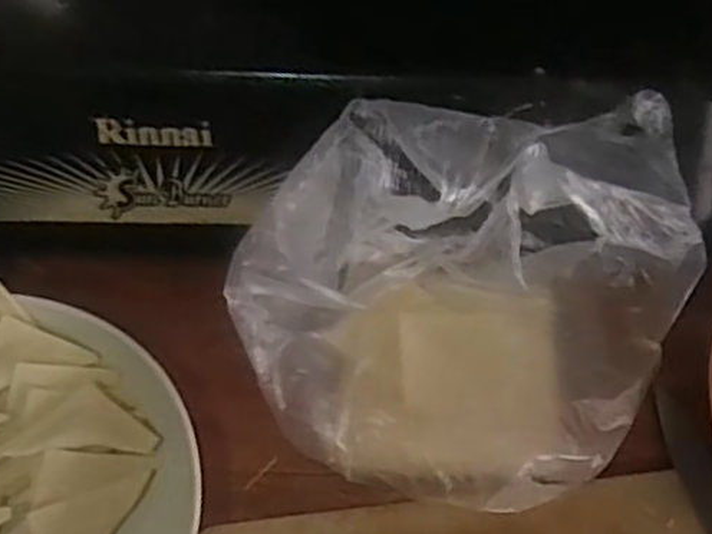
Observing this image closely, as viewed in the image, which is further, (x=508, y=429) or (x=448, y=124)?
(x=508, y=429)

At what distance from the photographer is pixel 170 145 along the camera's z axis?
383 mm

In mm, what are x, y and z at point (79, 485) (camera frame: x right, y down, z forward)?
(-113, 92, 356)

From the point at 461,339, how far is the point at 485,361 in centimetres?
1.6

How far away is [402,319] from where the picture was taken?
0.378 metres

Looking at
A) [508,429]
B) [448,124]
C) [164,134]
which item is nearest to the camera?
[448,124]

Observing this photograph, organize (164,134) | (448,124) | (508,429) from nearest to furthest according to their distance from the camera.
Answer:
(448,124), (508,429), (164,134)

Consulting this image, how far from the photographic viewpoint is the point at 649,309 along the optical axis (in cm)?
35.4

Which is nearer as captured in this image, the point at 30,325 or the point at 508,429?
the point at 508,429

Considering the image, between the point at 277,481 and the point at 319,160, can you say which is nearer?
the point at 319,160

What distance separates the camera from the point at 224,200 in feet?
1.284

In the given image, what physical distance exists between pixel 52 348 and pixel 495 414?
7.95 inches

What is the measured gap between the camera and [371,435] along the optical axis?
34.1 cm

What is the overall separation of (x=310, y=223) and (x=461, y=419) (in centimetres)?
10.7

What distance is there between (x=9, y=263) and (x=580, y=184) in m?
0.296

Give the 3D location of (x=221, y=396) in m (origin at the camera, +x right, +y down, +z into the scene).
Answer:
(-0.061, 0.062, 0.392)

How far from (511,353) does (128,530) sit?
180mm

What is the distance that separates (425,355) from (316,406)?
57mm

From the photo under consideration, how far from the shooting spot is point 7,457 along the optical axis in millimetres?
365

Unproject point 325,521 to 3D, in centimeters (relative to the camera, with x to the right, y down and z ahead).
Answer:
(-1.2, 10.8, 34.3)

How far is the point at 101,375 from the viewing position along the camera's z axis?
385 mm

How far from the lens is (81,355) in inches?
15.30

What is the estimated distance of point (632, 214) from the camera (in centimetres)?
30.5
